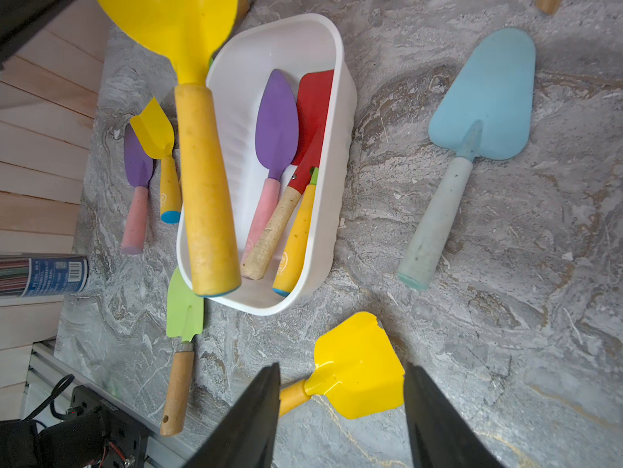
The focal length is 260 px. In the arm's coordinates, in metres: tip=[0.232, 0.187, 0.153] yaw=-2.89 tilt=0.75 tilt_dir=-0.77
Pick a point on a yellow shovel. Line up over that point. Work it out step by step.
Yellow shovel: at (357, 376)
Where the gripper would land: (419, 320)
Error right in the image ≈ -0.056 m
Error up in the image ≈ -0.048 m
Image right, in the arm's axes = (cos(yaw), sin(yaw)) = (cos(-2.89), sin(-2.89)) = (-0.969, -0.249)
Image up, in the arm's axes = (-sin(yaw), cos(yaw)) = (0.249, -0.969)
Move = error right * image right + error up * image up = -0.056 * (-0.969, -0.249) + (-0.048) * (0.249, -0.969) = (0.042, 0.060) m
New position = tip + move = (0.232, 0.187) + (0.042, 0.060) = (0.274, 0.247) m
Distance to move = sqrt(0.042^2 + 0.060^2) = 0.073 m
Lined up before moving (within 0.02 m)? 0.073 >= 0.02, so no
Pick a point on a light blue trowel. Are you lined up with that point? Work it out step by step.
Light blue trowel: at (479, 124)
Where the gripper would land: (419, 320)
Error right in the image ≈ 0.055 m
Error up in the image ≈ 0.151 m
Image right, in the arm's axes = (cos(yaw), sin(yaw)) = (cos(-2.89), sin(-2.89)) = (-0.969, -0.249)
Image up, in the arm's axes = (-sin(yaw), cos(yaw)) = (0.249, -0.969)
Move = error right * image right + error up * image up = 0.055 * (-0.969, -0.249) + 0.151 * (0.249, -0.969) = (-0.016, -0.160) m
New position = tip + move = (0.232, 0.187) + (-0.016, -0.160) = (0.216, 0.027) m
Distance to move = sqrt((-0.016)^2 + (-0.160)^2) = 0.161 m
Lined up (within 0.02 m)? 0.161 >= 0.02, so no
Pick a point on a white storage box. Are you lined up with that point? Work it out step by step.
White storage box: at (298, 44)
Where the gripper would land: (419, 320)
Error right in the image ≈ -0.108 m
Error up in the image ≈ 0.259 m
Image right, in the arm's axes = (cos(yaw), sin(yaw)) = (cos(-2.89), sin(-2.89)) = (-0.969, -0.249)
Image up, in the arm's axes = (-sin(yaw), cos(yaw)) = (0.249, -0.969)
Move = error right * image right + error up * image up = -0.108 * (-0.969, -0.249) + 0.259 * (0.249, -0.969) = (0.169, -0.224) m
New position = tip + move = (0.232, 0.187) + (0.169, -0.224) = (0.401, -0.037) m
Distance to move = sqrt(0.169^2 + (-0.224)^2) = 0.281 m
Lined up (within 0.02 m)? 0.281 >= 0.02, so no
